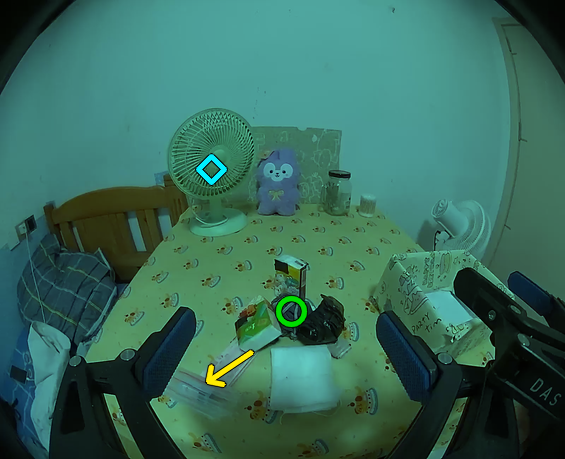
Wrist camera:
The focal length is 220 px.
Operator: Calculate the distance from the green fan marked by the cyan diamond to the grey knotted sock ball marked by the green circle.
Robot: Somewhere around 338 millimetres.
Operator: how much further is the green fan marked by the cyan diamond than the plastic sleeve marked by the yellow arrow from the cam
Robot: Roughly 221 millimetres farther from the camera.
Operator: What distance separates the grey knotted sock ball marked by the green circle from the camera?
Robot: Roughly 281 millimetres.
